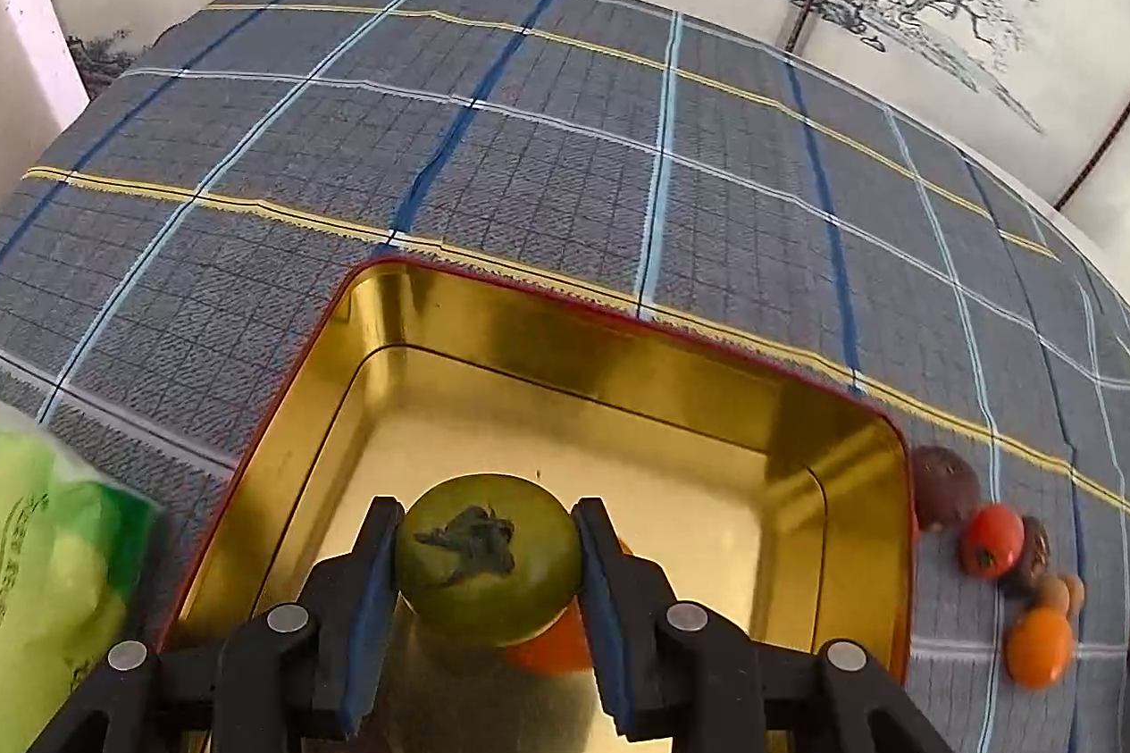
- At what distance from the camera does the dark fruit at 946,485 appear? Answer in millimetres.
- 151 mm, roughly.
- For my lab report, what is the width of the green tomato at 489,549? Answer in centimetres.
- The green tomato at 489,549: about 3.3 cm.
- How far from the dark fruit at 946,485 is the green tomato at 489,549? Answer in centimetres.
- approx 18.2 cm
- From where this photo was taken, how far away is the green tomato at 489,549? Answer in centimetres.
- It's 9.1 cm away.
